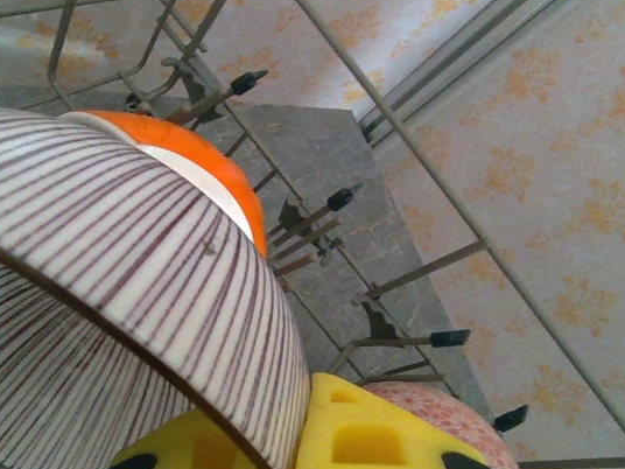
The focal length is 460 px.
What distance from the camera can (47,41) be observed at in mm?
270

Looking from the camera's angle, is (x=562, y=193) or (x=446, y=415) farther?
(x=562, y=193)

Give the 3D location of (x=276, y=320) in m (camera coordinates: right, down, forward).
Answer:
(-0.006, 0.013, 0.071)

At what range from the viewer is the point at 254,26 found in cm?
33.3

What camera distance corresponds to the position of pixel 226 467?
0.200ft

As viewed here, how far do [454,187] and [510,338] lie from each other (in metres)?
0.170

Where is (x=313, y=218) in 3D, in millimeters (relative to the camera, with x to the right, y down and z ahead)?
(0, -9, 269)

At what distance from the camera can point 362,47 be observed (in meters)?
0.411

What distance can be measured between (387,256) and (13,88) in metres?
0.329

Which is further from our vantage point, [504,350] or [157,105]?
[504,350]

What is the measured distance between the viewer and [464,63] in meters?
0.450

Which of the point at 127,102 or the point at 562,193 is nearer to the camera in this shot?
the point at 127,102

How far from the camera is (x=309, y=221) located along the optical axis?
0.271 metres

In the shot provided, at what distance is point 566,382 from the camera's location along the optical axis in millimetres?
448

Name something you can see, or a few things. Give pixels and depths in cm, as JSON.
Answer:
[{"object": "striped bowl", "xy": [93, 258], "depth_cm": 4.9}]

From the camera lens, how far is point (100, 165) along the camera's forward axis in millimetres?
61

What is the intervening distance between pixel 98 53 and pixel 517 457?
0.544 meters

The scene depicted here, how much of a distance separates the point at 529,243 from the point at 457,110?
0.515 ft
